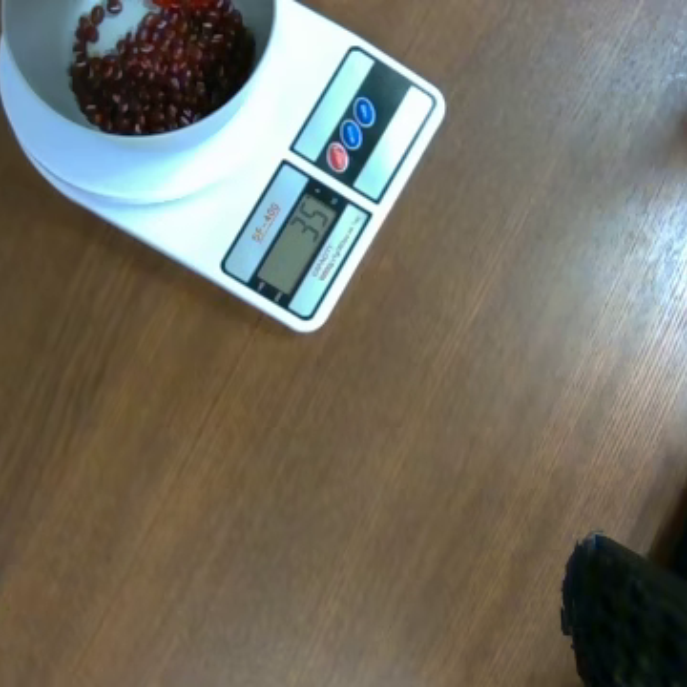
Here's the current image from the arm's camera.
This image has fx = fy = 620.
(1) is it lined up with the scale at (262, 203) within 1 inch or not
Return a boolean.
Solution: True
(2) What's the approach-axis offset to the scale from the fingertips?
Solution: 10.0 inches
